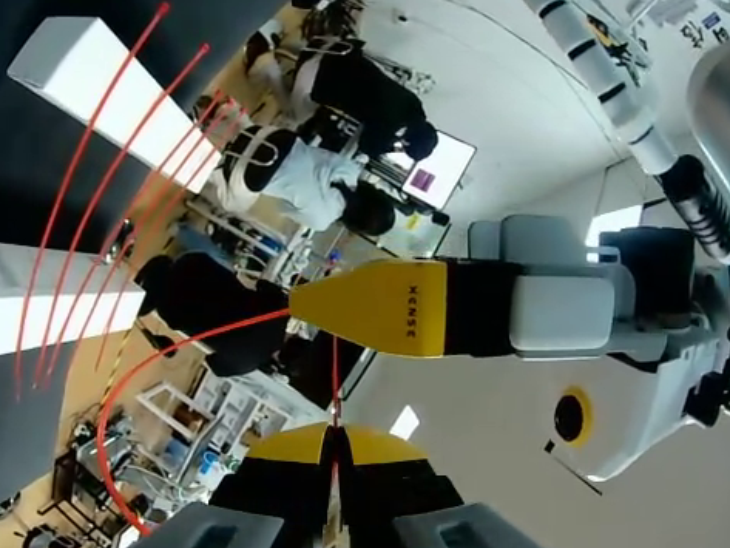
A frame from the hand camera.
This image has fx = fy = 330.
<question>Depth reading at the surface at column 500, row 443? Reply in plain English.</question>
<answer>The surface at column 500, row 443 sits 1.94 m from the camera.</answer>
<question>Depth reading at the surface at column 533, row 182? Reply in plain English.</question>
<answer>The surface at column 533, row 182 sits 3.41 m from the camera.</answer>
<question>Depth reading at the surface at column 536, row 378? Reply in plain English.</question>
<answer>The surface at column 536, row 378 sits 2.05 m from the camera.</answer>
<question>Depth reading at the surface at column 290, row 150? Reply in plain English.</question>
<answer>The surface at column 290, row 150 sits 1.29 m from the camera.</answer>
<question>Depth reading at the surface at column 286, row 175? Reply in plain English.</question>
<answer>The surface at column 286, row 175 sits 1.30 m from the camera.</answer>
